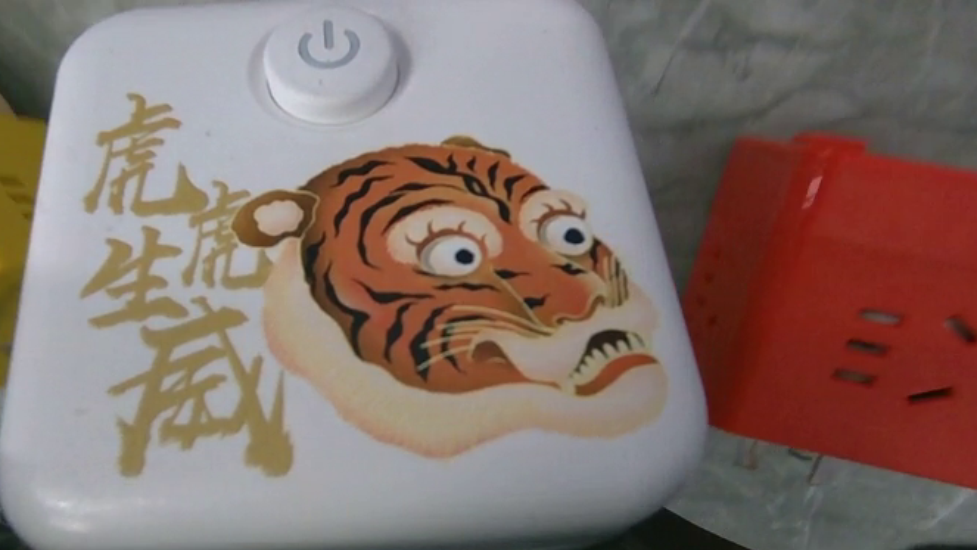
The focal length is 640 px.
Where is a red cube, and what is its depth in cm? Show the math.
Location: (858, 295)
Edges: (837, 456), (903, 161)
Span in the image = √((903 − 837)² + (456 − 161)²) = 302 px
Real span ≈ 5.8 cm
Depth = focal length × real span / span in the image = 640 × 5.8 / 302 = 12.3 cm
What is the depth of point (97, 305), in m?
0.066
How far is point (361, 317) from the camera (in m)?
0.066
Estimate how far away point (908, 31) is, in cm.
15.1
